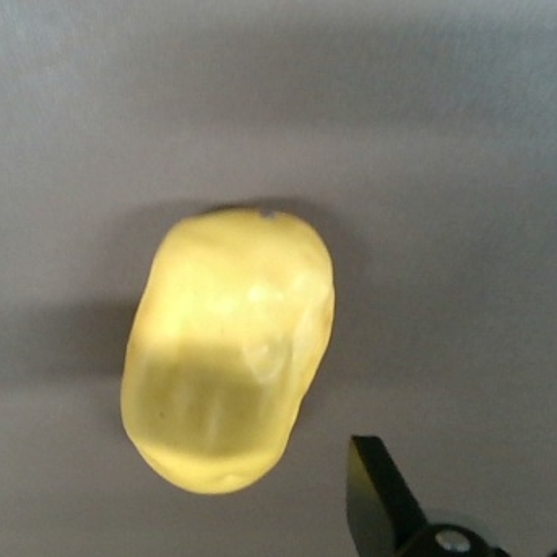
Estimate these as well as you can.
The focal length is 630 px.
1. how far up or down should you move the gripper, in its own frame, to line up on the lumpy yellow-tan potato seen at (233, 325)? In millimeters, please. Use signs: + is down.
-37
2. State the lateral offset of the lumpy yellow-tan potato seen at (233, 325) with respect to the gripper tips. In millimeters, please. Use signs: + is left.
-19
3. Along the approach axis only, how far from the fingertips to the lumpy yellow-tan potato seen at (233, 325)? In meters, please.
0.013
